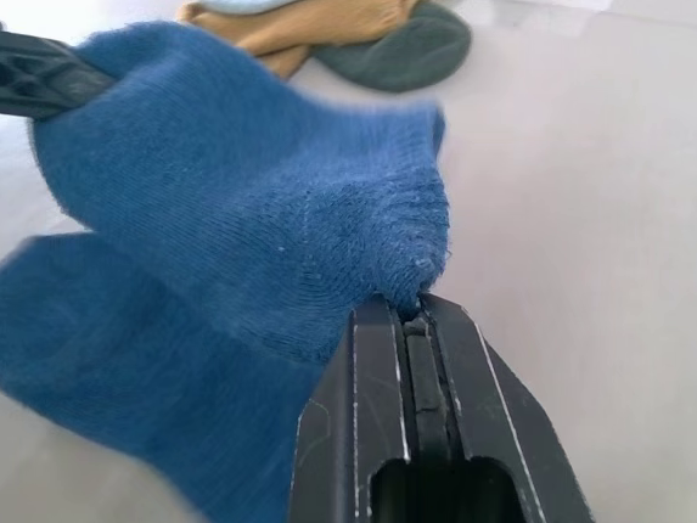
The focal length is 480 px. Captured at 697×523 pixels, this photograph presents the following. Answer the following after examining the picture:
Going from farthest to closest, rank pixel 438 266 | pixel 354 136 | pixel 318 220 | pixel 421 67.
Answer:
pixel 421 67
pixel 354 136
pixel 318 220
pixel 438 266

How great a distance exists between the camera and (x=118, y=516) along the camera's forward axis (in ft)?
0.518

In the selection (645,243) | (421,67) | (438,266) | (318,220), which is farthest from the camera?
(421,67)

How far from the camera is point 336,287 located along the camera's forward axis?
0.352ft

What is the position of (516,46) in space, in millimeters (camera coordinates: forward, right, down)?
(268, 95, -121)

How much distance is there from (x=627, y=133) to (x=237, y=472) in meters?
0.217

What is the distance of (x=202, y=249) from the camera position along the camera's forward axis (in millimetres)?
133

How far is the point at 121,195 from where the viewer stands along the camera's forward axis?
147 mm

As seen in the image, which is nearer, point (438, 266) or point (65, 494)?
point (438, 266)

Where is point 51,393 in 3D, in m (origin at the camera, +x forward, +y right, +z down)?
(0.157, -0.098, 0.044)

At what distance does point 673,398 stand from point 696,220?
0.077m

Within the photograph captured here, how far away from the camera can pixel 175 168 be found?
0.145m

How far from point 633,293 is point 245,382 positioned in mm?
142

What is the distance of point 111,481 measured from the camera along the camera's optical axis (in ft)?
0.541

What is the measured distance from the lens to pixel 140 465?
158mm

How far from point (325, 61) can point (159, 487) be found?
0.233m

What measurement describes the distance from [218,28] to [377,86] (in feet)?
0.377

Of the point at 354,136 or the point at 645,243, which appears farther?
the point at 645,243

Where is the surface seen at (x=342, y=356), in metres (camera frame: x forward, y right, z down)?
(0.070, -0.001, 0.014)

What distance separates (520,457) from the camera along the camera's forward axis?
5.7cm

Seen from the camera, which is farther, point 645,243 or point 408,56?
point 408,56

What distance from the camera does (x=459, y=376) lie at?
67 millimetres

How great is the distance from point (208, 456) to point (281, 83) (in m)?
0.128
